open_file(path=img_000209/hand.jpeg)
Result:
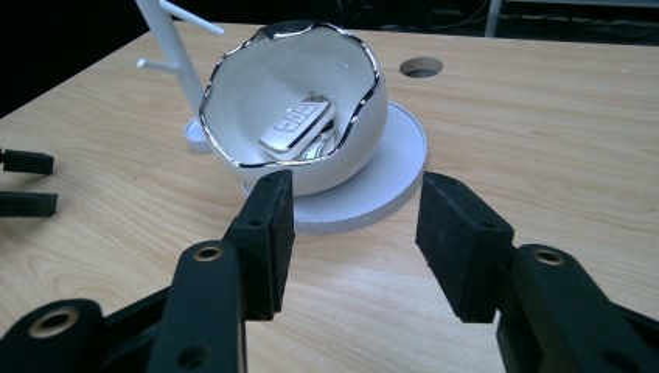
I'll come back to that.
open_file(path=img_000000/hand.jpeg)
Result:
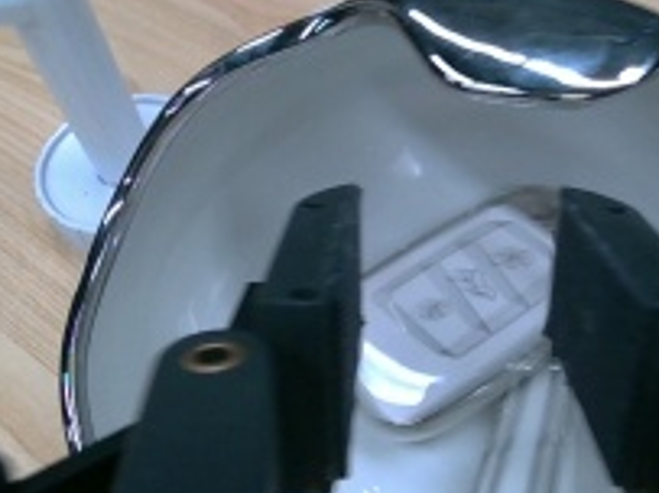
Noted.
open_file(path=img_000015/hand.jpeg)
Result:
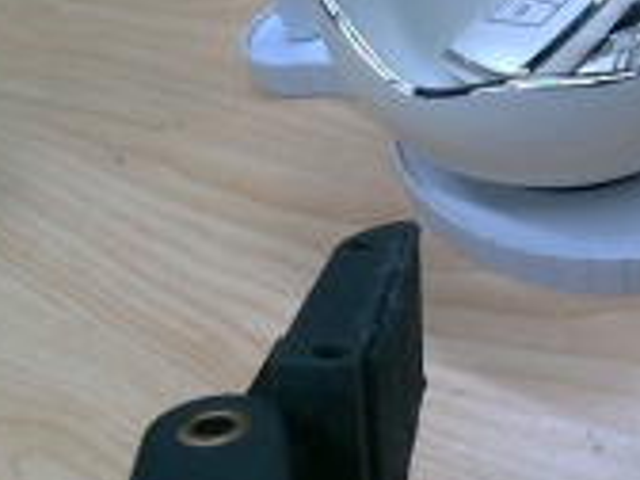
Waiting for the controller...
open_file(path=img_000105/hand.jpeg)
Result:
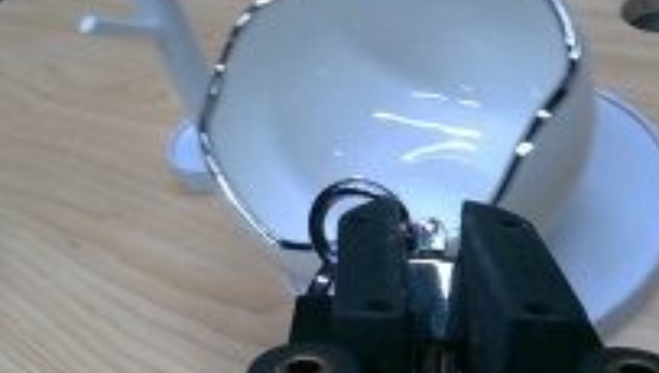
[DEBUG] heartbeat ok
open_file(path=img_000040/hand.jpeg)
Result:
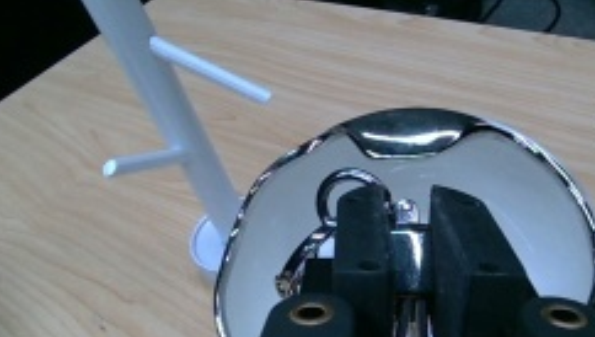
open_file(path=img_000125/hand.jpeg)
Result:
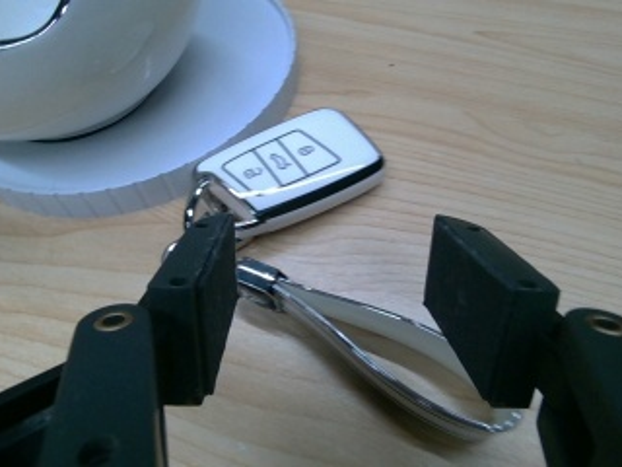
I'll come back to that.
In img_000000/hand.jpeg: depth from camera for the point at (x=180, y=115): Roughly 4.9 inches.
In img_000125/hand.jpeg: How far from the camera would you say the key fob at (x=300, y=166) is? Roughly 6.0 inches.
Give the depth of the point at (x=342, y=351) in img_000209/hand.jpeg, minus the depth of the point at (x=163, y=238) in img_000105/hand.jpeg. -6.1 inches.
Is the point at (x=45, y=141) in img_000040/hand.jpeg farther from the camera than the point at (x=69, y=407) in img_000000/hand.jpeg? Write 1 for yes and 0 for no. 1
